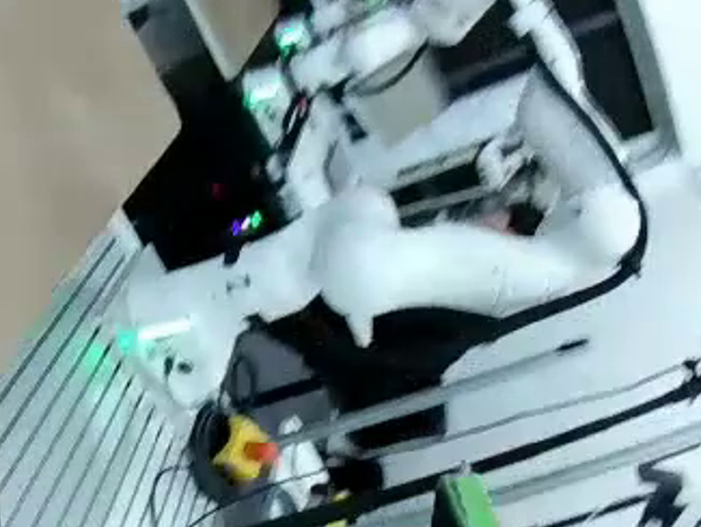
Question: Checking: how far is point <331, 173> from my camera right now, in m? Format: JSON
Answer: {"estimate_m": 2.591}

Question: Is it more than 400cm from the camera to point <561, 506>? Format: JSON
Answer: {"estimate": false}

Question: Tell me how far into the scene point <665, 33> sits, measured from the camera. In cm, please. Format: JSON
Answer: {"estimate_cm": 406.5}

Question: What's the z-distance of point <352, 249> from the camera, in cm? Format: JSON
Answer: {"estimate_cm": 98.6}

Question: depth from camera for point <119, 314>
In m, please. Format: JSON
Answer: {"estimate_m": 1.053}

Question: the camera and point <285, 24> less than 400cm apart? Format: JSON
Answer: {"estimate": true}

